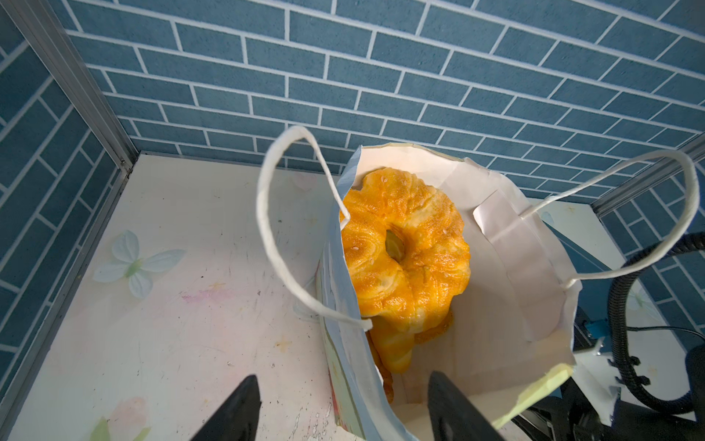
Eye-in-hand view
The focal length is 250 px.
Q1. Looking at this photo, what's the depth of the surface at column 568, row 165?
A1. Around 59.5 cm.

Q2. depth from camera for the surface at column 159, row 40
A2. The camera is 34.7 cm from the surface at column 159, row 40.

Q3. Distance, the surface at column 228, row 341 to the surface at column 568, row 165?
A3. It's about 81.0 cm.

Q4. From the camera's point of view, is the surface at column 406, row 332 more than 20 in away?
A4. No.

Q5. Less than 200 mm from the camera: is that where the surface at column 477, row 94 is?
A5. No.

